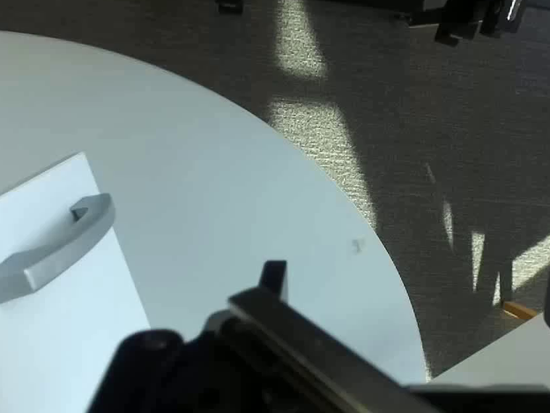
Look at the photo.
Seen from the camera, point (82, 12) lies at a depth of 1.138 m.
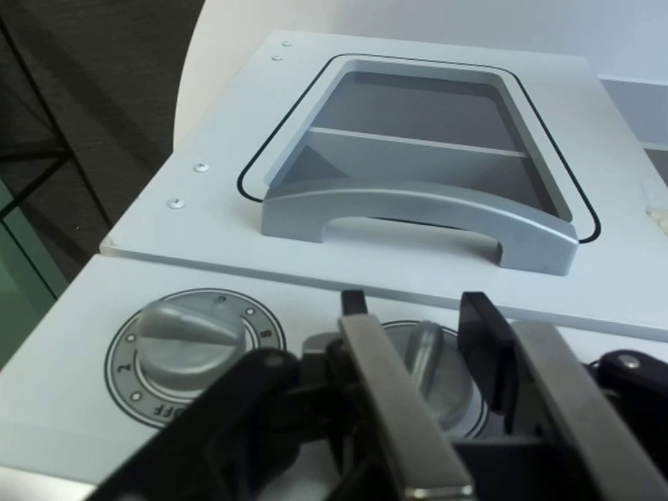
Seen from the camera, point (185, 49) lies at a depth of 1.223 m.
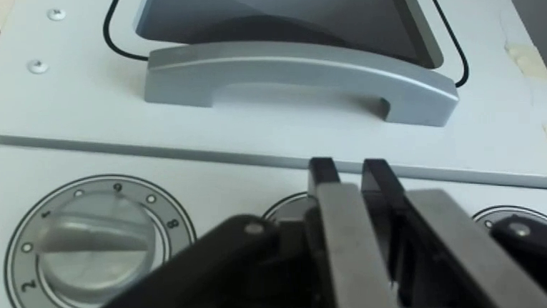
Seen from the camera, point (471, 239) lies at a depth of 0.118 m.
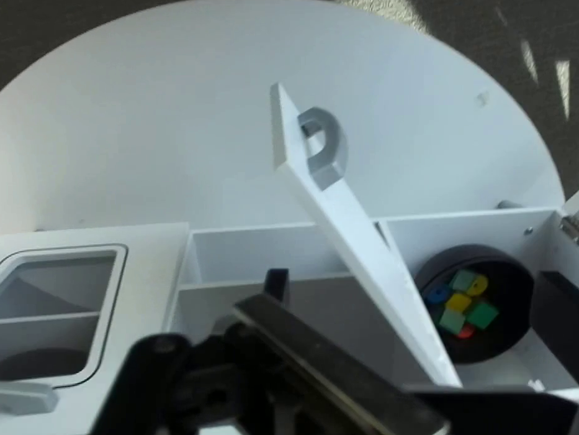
Seen from the camera, point (221, 247) lies at a depth of 0.582 m.
